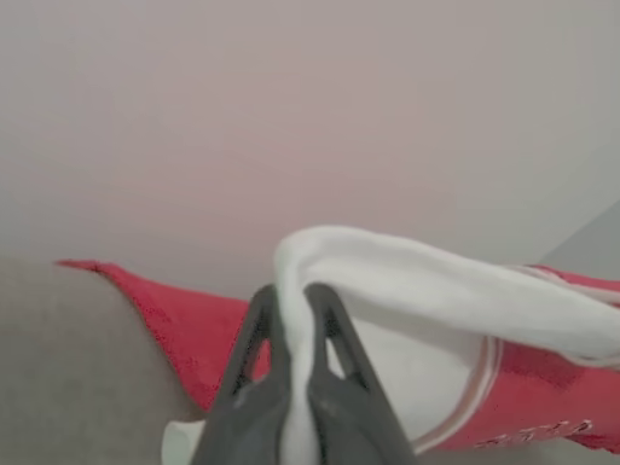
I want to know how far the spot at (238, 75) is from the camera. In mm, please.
366
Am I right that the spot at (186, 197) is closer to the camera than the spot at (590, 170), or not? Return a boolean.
true
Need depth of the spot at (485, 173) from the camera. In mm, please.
497
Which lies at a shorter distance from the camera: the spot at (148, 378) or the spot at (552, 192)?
spot at (148, 378)
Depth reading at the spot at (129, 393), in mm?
291
